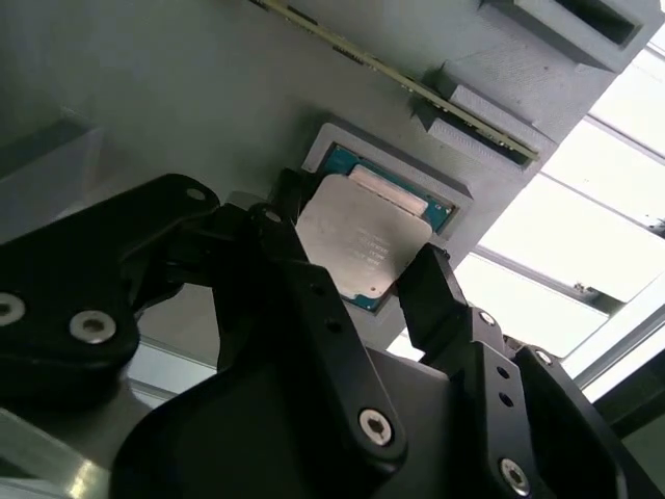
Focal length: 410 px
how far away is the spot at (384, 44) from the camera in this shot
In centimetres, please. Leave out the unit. 12.5
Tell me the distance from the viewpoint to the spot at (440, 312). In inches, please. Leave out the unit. 5.0
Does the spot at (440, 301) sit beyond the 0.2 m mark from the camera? No
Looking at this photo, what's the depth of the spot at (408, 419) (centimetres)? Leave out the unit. 7.6
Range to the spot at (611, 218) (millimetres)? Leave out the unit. 160
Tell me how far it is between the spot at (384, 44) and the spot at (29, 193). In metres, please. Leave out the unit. 0.115
